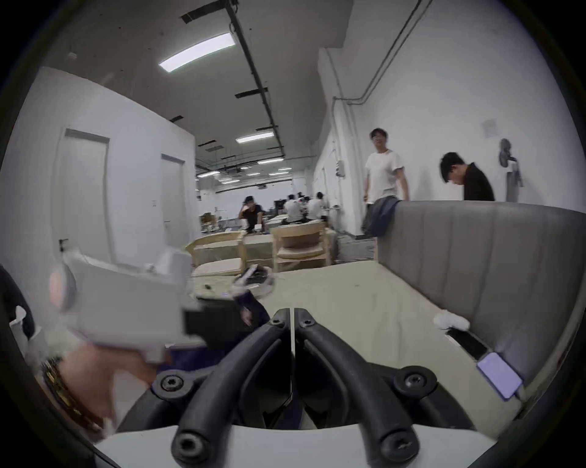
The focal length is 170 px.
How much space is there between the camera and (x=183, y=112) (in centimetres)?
448.4

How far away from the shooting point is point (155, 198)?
2.340m

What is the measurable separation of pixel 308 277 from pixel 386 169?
1613 mm

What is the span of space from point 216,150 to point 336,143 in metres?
6.178

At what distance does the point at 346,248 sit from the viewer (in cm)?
328.1

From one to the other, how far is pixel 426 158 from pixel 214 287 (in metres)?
2.797

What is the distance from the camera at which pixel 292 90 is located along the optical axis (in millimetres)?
4577

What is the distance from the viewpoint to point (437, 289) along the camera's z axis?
46.7 centimetres

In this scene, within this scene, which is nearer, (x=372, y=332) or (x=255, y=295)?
(x=372, y=332)

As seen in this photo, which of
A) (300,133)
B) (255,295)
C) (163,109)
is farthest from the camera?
(300,133)

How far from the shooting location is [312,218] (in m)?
4.759

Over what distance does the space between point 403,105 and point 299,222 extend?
12.742 feet

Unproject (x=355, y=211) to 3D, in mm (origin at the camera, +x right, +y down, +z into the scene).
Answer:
(1397, -517, 3705)

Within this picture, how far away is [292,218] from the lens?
16.444 ft

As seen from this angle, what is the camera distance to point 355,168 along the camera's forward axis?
11.629 feet

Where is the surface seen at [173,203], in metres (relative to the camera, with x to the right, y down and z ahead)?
(-2.384, -0.612, 2.899)

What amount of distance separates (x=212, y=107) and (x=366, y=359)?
7.365m

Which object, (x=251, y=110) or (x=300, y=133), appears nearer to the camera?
(x=251, y=110)

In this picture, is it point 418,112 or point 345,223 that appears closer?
point 418,112

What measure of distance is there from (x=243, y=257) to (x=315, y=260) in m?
0.710

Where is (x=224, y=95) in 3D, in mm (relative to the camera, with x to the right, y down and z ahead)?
(-2336, -4725, 4355)

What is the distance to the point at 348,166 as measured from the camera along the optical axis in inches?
141.53

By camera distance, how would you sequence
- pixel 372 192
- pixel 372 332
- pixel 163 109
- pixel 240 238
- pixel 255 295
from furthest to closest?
pixel 163 109 > pixel 372 192 > pixel 240 238 > pixel 255 295 > pixel 372 332
